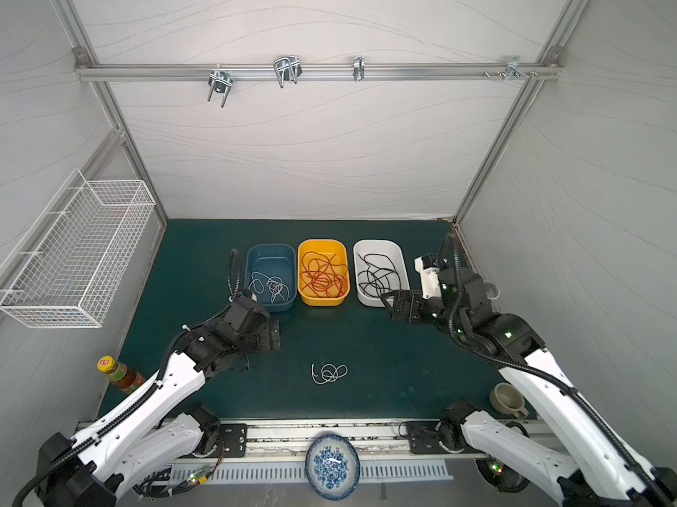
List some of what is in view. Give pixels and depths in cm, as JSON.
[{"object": "clear measuring cup", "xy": [489, 286], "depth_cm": 82.3}, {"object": "yellow plastic bin", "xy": [324, 265], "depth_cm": 108.3}, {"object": "blue white patterned plate", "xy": [332, 467], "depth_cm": 70.9}, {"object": "metal crossbar rail", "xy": [83, 72], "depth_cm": 78.6}, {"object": "white wire basket", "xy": [65, 272], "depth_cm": 68.6}]
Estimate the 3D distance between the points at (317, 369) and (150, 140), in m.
0.875
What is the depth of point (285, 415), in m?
0.800
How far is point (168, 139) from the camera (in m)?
0.993
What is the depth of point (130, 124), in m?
0.953
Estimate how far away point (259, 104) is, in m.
0.897
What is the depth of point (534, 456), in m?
0.519
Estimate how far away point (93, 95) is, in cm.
85.1
